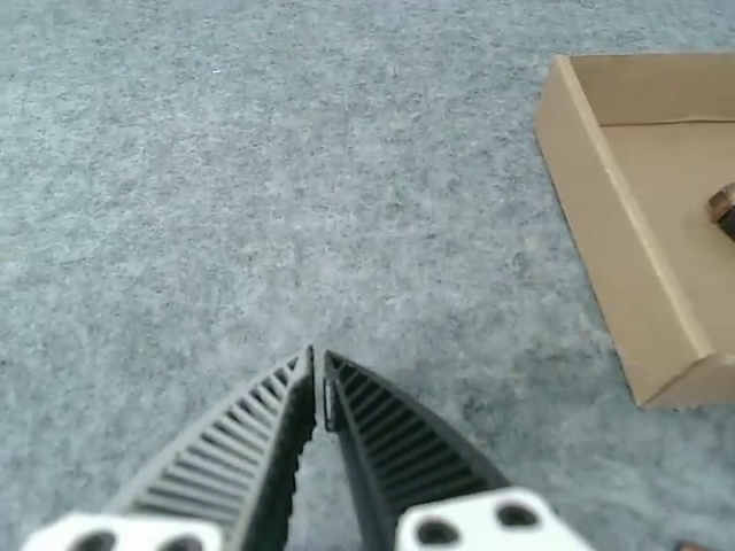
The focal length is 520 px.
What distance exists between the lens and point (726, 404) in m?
0.170

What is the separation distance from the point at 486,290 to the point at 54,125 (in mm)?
201

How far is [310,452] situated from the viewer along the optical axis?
0.528 ft

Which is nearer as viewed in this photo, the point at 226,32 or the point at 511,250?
the point at 511,250

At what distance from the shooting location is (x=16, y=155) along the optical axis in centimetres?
22.2

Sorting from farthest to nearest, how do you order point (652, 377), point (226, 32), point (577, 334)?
point (226, 32) > point (577, 334) > point (652, 377)

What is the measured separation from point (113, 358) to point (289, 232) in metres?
0.076

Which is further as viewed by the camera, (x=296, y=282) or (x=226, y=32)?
(x=226, y=32)

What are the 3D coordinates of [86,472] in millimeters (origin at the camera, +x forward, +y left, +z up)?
(157, 85, -59)

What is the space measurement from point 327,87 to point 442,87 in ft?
0.178

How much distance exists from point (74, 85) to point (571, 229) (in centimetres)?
23.3

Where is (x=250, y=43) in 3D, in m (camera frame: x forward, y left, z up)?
(0.262, 0.059, 0.118)

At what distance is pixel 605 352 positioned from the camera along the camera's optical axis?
17.8 cm

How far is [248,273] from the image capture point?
0.632 ft

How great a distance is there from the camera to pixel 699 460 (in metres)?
0.161

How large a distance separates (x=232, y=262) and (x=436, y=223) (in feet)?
0.265

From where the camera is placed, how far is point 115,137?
0.747 feet

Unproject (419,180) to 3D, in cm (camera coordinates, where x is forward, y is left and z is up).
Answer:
(21.7, -2.1, 4.0)

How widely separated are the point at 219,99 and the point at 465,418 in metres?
0.178

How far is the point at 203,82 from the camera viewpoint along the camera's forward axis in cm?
24.7

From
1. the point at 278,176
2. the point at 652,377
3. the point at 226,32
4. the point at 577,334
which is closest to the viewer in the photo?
the point at 652,377

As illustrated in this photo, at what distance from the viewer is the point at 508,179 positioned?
8.57 inches

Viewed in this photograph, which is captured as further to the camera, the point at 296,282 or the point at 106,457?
the point at 296,282
